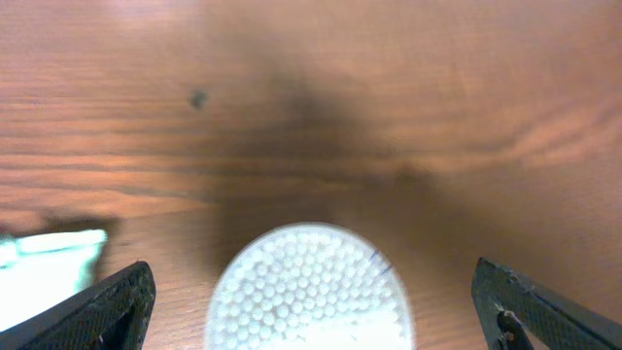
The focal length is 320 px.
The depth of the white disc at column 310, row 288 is 13.0 cm.
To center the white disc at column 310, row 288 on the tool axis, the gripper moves 0.1 cm to the right and 2.6 cm down.
